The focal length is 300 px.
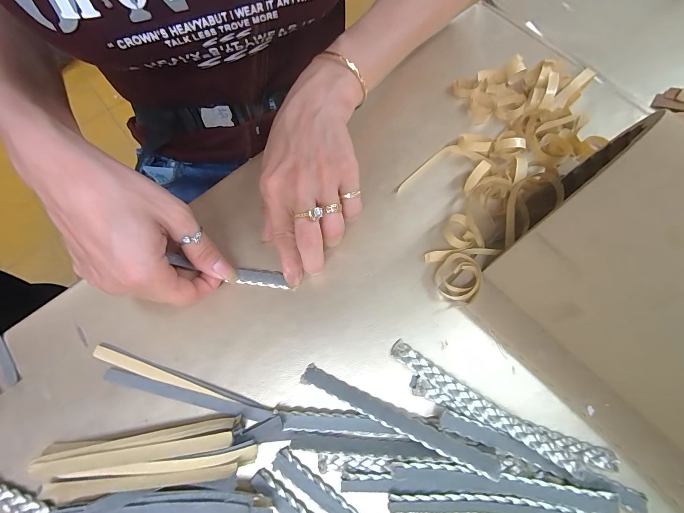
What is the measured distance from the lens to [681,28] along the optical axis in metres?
0.300

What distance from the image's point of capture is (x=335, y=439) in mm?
206

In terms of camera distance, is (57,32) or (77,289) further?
(77,289)

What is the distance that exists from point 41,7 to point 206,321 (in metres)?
0.204

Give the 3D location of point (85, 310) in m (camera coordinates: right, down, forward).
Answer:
(-0.205, 0.043, 0.239)

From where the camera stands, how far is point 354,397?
8.33 inches

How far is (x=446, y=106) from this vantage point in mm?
293

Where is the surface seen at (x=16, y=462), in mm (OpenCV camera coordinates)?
(-226, 143, 207)

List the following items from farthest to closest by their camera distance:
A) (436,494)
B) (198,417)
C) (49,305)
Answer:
(49,305)
(198,417)
(436,494)

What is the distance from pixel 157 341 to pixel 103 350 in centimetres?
4.0

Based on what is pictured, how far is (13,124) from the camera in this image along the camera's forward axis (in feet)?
0.565

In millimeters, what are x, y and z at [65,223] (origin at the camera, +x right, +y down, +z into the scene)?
(-164, -20, 178)

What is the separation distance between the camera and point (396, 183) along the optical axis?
264mm

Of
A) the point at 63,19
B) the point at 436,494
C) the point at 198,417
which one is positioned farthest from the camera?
the point at 198,417

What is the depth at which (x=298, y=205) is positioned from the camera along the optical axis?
0.205 meters

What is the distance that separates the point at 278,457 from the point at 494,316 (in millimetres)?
184

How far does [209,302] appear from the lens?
24.1 centimetres

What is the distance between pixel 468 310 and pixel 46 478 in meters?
0.318

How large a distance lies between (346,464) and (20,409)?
0.239 metres

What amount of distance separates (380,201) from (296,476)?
0.214 metres

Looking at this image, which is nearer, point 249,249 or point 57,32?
point 57,32

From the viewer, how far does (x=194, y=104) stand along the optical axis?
0.969 ft

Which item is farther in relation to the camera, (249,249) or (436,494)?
(249,249)
